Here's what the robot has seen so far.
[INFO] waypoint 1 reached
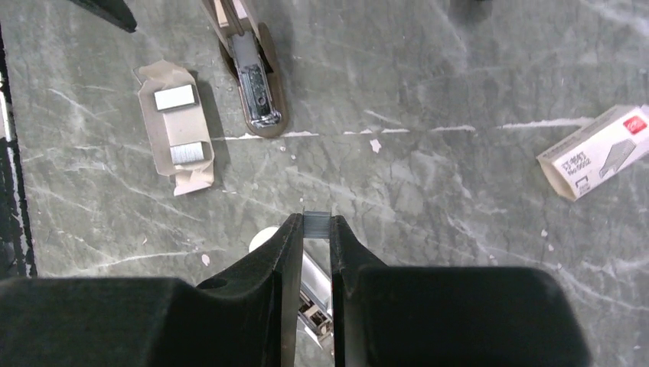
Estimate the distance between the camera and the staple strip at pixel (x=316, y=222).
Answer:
14.6 cm
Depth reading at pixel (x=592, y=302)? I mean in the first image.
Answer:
21.4 cm
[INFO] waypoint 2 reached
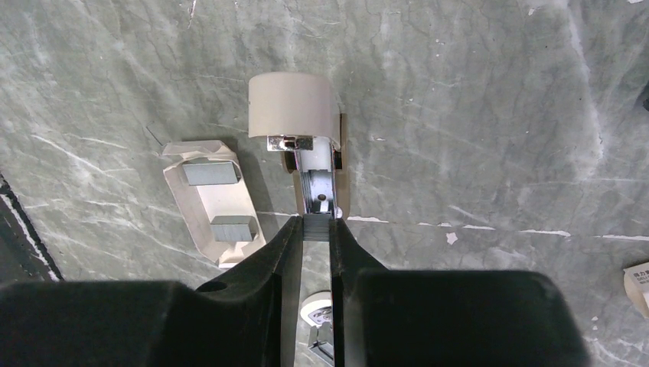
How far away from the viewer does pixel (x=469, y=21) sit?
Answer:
12.7 cm
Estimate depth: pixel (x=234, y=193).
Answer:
17.8 cm
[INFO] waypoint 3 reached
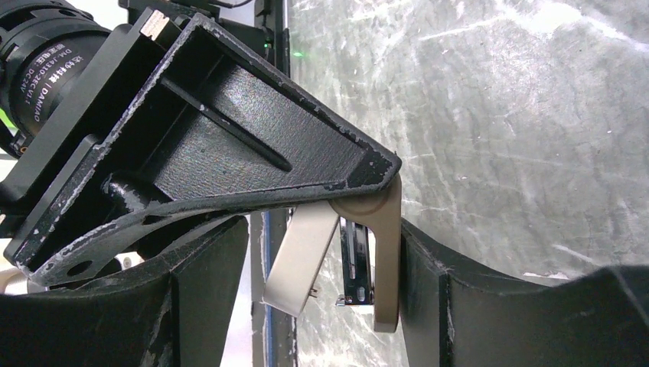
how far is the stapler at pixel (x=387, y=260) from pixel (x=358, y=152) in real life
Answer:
3.8 cm
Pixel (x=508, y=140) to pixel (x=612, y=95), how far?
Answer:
4.2 cm
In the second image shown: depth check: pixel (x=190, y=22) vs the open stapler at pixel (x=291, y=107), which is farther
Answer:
pixel (x=190, y=22)
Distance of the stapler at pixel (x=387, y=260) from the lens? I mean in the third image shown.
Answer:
11.2 cm
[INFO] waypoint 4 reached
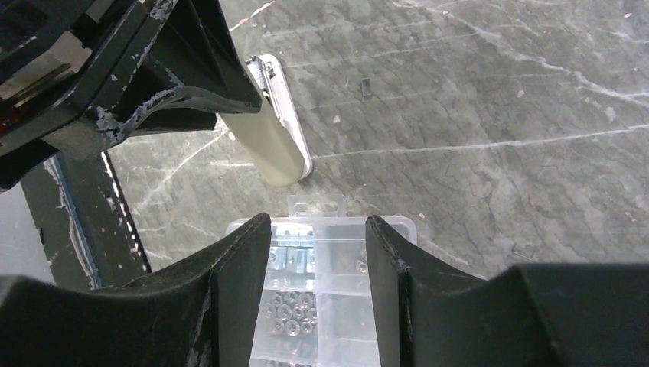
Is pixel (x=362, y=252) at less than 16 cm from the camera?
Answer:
no
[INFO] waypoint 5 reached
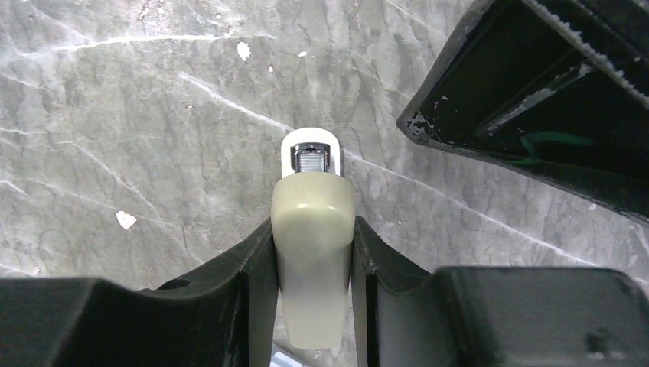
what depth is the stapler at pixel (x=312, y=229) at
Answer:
10.6 cm
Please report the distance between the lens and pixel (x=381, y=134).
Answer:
17.9 cm
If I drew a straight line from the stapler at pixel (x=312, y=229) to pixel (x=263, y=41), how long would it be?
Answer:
10.4 cm
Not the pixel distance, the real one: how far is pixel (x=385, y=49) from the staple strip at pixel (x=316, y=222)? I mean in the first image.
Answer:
12.5 cm
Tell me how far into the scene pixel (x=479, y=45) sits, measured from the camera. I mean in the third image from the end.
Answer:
17.7 cm
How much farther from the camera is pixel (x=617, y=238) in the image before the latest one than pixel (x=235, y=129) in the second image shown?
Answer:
5.2 cm
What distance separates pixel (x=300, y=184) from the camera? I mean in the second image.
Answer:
15.3 cm
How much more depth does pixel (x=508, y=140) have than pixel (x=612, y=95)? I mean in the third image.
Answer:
3.4 cm
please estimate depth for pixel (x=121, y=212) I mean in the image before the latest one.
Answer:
32.5 cm
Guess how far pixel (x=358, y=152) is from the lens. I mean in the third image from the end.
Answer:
10.8 cm
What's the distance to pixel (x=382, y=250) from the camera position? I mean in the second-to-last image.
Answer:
10.0 cm
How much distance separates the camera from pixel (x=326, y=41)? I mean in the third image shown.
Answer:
31.1 cm
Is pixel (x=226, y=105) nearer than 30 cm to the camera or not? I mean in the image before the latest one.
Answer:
yes
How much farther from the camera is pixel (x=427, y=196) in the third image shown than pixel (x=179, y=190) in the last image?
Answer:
2.9 cm
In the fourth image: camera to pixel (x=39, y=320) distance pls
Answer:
3.6 cm
